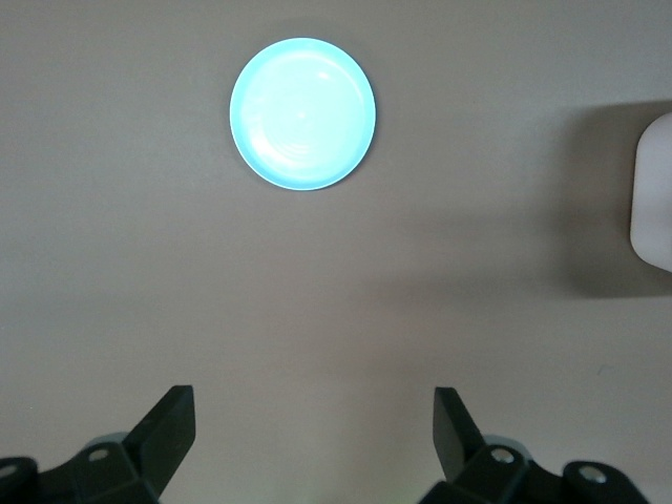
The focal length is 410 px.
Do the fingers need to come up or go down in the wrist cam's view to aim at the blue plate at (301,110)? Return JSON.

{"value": "up"}

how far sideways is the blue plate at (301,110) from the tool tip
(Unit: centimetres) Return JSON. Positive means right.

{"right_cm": -3.9}

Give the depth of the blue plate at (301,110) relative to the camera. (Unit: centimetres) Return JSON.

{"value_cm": 52.9}

